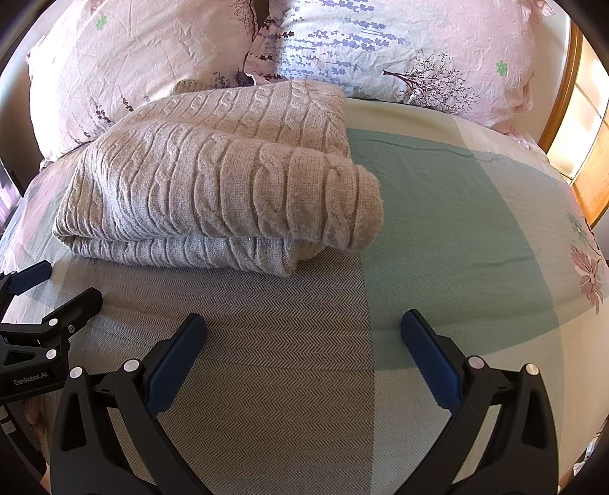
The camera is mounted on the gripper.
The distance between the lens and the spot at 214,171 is 79 mm.
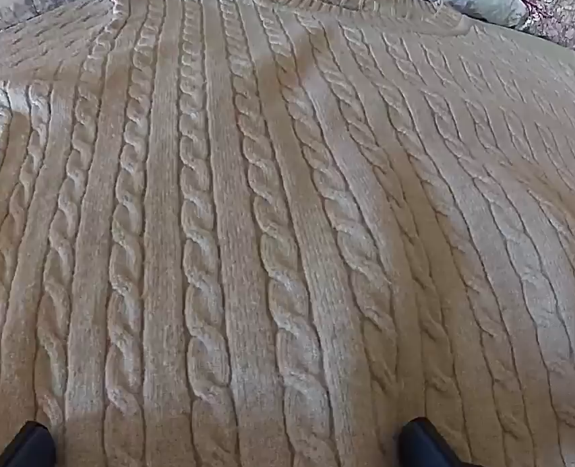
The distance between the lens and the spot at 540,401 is 110 mm.
